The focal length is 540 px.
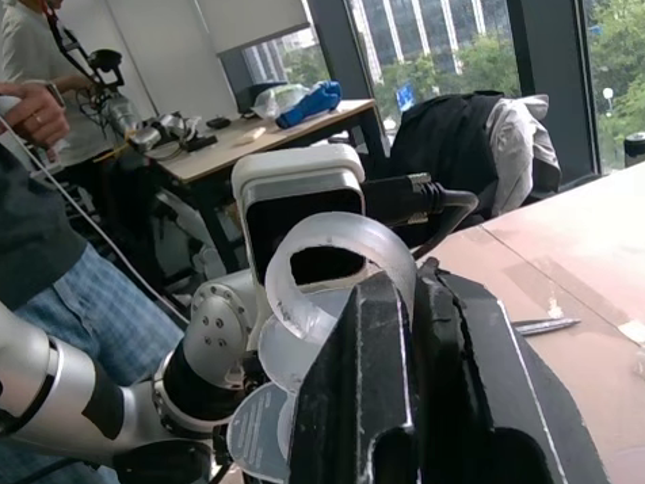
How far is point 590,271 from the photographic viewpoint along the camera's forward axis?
20.97 inches

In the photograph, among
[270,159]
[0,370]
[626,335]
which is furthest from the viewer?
[626,335]

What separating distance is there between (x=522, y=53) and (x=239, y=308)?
93.2cm

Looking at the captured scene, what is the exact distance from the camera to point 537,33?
1.003 meters

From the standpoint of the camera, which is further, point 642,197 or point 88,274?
point 88,274

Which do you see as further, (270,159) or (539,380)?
(270,159)

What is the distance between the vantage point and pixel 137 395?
0.368m

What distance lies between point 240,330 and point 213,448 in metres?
0.114

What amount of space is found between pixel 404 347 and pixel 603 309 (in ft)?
1.561

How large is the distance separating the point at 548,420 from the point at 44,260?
89.3cm

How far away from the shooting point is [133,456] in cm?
35.5

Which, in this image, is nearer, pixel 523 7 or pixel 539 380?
pixel 539 380

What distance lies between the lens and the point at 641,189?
650 millimetres

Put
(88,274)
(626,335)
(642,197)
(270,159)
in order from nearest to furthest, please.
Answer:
1. (270,159)
2. (626,335)
3. (642,197)
4. (88,274)

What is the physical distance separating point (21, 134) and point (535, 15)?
897mm

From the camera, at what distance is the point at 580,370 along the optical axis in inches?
16.57

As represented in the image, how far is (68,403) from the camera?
1.068 feet

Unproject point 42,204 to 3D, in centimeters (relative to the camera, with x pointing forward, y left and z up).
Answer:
(85.9, 43.4, 5.8)

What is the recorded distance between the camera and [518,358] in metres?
0.068

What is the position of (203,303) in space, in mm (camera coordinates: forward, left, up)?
(312, 68, -36)

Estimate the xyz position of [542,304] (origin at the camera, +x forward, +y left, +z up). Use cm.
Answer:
(51.7, -21.6, -6.2)

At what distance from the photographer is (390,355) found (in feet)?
0.219

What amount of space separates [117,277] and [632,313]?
30.53 inches
